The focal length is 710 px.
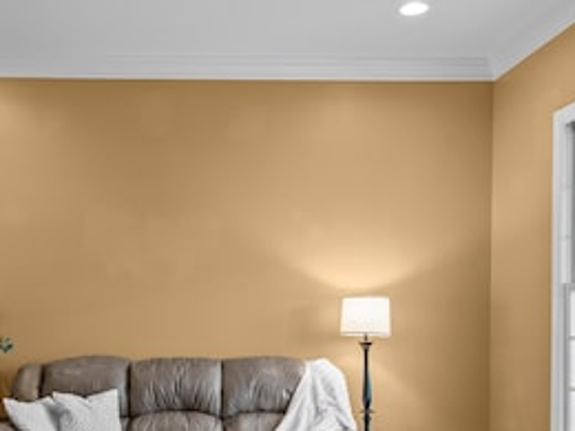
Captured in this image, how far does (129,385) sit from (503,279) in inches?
102

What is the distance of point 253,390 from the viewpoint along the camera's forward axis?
14.8 feet

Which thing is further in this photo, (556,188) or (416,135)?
(416,135)

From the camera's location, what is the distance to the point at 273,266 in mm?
4963

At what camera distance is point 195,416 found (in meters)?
4.40

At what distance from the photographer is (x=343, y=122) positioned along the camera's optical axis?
5.16 m

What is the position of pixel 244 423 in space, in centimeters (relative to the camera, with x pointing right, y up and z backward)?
(-28, -133, -441)

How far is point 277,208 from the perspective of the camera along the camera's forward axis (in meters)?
5.02

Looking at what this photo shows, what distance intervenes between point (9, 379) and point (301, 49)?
9.71ft

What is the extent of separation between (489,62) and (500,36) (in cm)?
40

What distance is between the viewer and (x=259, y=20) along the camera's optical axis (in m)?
4.43

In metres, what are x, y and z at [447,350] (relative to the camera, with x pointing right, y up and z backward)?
(1.09, -0.95, -5.05)

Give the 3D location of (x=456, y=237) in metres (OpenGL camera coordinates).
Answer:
(1.15, -0.18, -5.18)

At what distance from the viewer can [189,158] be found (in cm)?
496

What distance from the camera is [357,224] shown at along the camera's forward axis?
16.7 ft

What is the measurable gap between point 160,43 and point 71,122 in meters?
0.82

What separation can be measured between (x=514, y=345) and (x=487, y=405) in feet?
1.79

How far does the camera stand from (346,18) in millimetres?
4465

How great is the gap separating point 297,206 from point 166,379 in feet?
4.96

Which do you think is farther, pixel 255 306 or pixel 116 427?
pixel 255 306
